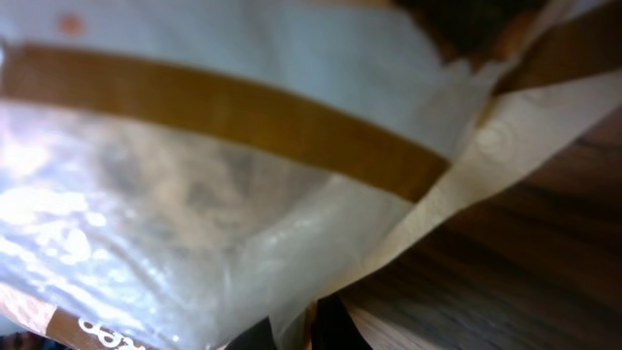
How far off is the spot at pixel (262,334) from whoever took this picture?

About 0.060 m

